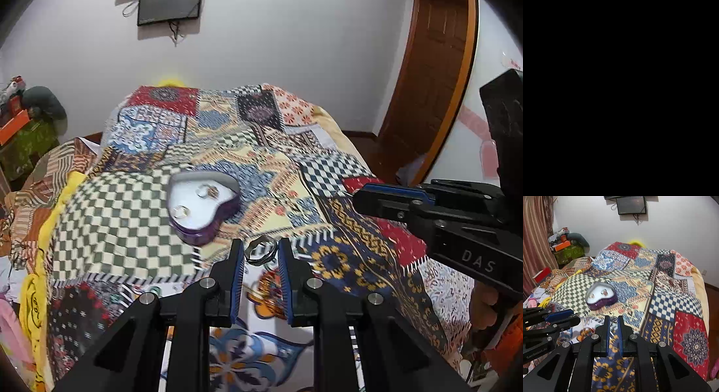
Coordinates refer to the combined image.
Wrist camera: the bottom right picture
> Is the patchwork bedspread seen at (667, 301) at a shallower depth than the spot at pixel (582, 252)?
Yes.
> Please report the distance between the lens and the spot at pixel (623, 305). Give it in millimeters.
I'd say 254 mm.
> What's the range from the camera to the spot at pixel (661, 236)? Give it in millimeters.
Somewhere near 1047 mm.
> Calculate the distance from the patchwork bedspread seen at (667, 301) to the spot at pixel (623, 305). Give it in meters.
Roughly 0.14 m in a straight line.
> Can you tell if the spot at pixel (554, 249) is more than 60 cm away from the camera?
Yes.
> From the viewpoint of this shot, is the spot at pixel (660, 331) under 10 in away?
Yes.
